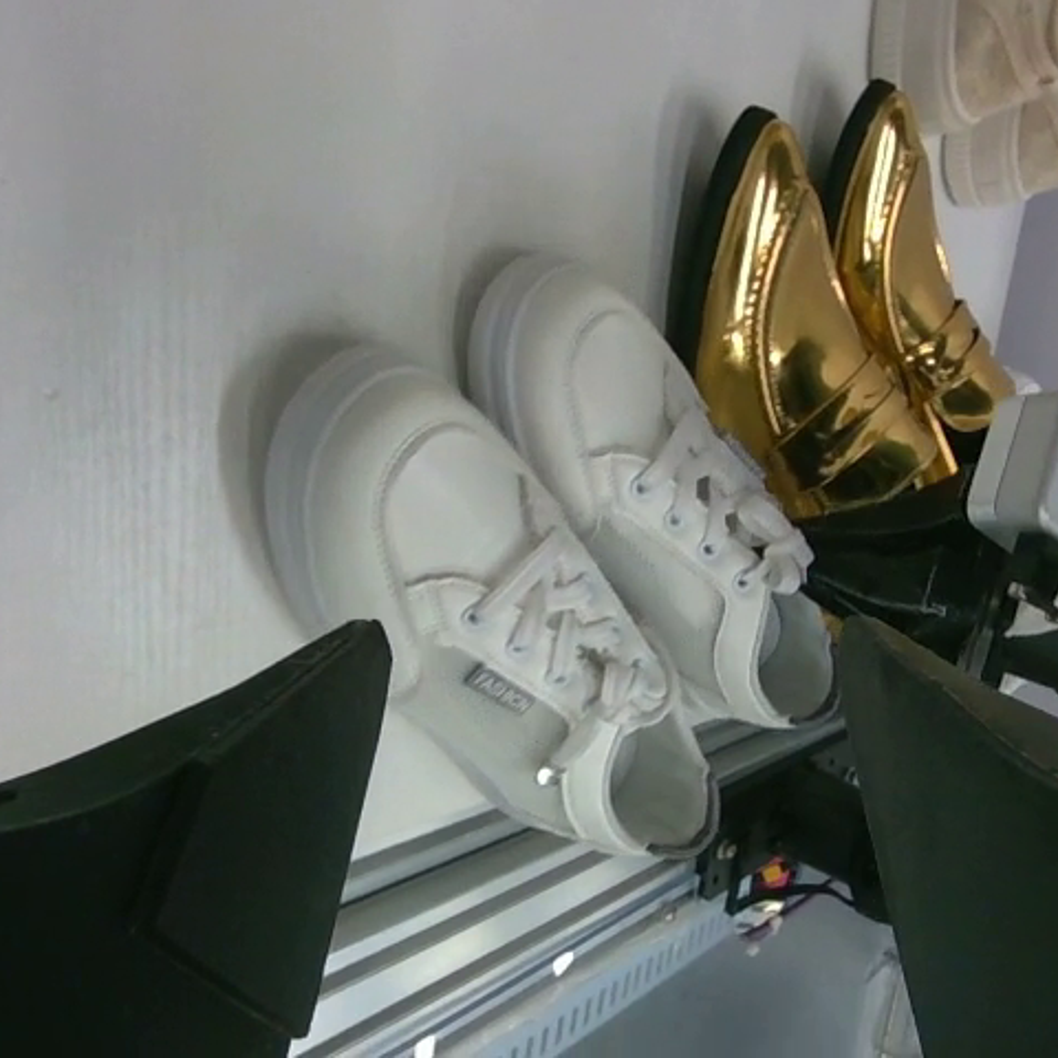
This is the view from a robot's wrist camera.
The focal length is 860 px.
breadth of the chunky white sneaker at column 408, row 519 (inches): 3
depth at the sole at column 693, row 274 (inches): 15
